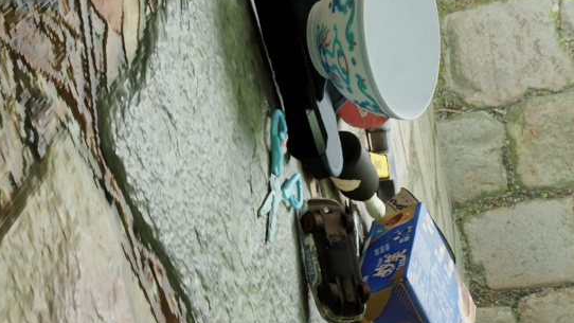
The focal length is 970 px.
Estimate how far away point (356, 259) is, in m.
1.064
